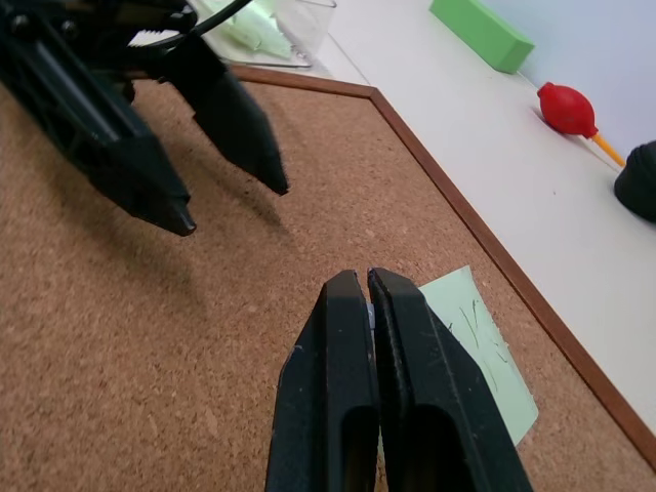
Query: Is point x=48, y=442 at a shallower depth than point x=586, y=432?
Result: Yep.
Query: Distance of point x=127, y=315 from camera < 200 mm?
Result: Yep.
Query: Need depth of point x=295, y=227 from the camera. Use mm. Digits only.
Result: 201
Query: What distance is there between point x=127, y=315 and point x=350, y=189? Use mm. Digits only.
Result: 144
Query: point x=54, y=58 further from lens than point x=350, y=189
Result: Nope.
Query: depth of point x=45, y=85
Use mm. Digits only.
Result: 119
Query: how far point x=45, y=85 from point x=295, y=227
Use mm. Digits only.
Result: 115
